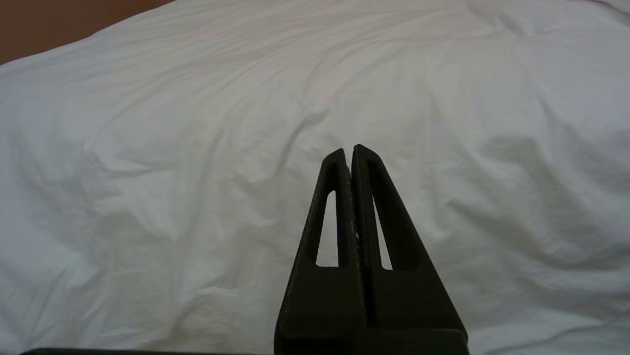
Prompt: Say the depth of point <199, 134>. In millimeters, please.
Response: Roughly 463 millimeters from the viewpoint.

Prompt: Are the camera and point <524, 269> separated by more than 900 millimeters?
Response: no

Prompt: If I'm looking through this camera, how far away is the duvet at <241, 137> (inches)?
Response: The camera is 17.9 inches from the duvet at <241, 137>.

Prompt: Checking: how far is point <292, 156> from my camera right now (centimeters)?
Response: That's 44.5 centimeters.

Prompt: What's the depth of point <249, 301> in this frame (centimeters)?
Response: It's roughly 47.4 centimeters from the lens.

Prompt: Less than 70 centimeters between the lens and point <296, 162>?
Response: yes

